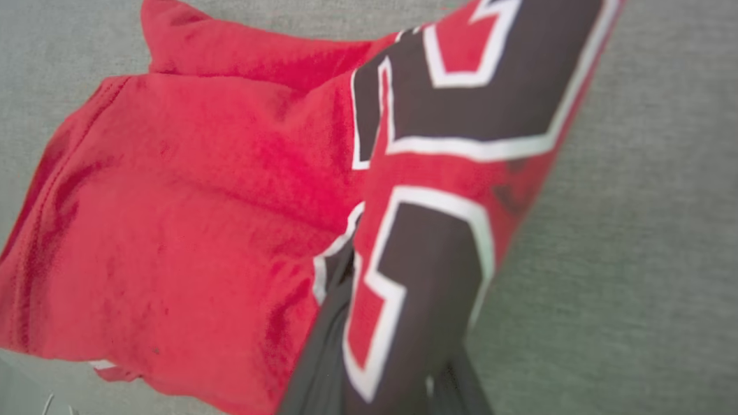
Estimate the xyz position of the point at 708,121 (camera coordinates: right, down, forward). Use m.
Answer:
(0.109, -0.028, 0.103)

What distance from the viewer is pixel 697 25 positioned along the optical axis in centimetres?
10.8

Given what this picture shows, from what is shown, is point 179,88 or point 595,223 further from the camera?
point 179,88

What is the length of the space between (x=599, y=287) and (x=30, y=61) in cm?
38.2

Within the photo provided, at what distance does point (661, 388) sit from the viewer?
0.330 feet

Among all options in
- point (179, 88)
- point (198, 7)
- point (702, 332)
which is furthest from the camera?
point (198, 7)

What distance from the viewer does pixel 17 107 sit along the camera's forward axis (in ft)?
0.796

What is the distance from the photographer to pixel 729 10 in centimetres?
10.5

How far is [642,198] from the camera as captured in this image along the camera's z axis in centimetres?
10.7

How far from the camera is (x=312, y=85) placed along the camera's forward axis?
0.449 ft

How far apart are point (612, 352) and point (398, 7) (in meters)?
0.153

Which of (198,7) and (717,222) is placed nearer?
(717,222)

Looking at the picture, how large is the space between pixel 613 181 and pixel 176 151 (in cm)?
16.3

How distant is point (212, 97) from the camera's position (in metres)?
0.137

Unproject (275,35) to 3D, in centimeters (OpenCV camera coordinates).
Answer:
(-3.8, -7.1, 14.1)

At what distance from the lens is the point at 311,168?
0.393ft

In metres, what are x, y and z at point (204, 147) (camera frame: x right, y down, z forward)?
(-0.065, -0.024, 0.136)

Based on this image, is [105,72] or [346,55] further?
[105,72]

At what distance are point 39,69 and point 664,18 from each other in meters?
0.364

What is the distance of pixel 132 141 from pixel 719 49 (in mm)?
223

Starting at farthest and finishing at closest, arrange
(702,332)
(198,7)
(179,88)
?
1. (198,7)
2. (179,88)
3. (702,332)

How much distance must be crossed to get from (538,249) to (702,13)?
0.319 ft

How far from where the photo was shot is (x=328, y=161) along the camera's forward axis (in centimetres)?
11.7
